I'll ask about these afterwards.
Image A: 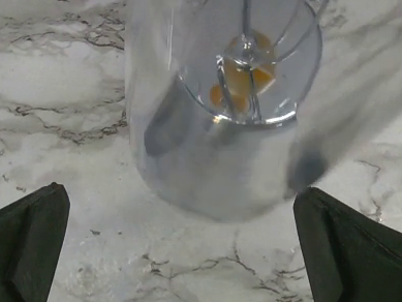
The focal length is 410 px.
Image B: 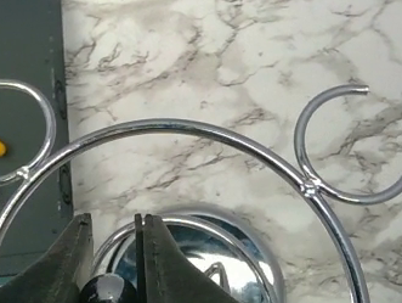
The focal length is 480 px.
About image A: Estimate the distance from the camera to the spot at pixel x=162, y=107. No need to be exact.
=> approximately 27cm
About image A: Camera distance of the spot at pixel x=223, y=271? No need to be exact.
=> approximately 24cm
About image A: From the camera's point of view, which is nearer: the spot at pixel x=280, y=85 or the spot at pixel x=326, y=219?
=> the spot at pixel x=326, y=219
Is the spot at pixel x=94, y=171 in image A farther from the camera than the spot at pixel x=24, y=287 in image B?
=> yes
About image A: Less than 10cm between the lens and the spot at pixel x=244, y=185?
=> no
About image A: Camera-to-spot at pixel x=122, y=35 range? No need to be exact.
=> approximately 29cm
